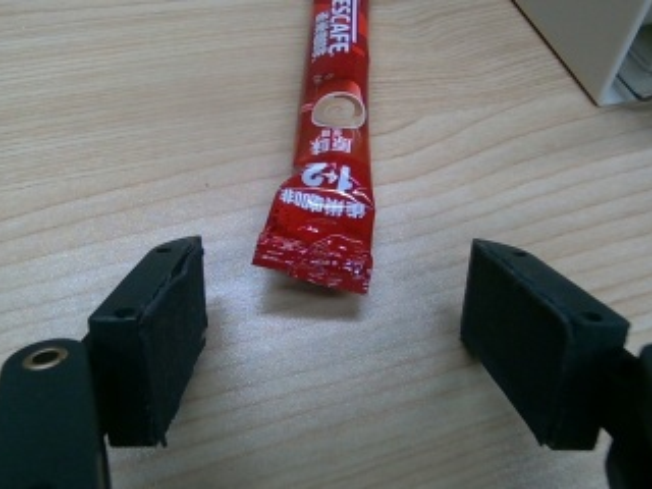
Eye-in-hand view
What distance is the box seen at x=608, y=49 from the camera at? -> 14.3 centimetres
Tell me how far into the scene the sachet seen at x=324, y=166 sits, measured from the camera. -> 11.3 centimetres
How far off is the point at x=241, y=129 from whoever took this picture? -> 13.7 centimetres
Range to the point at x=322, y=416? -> 9.8 centimetres
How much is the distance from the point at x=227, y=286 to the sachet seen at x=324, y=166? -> 3.9 centimetres
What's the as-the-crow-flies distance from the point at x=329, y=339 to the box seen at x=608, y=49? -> 12.6 centimetres
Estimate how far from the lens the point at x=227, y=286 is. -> 11.1 centimetres
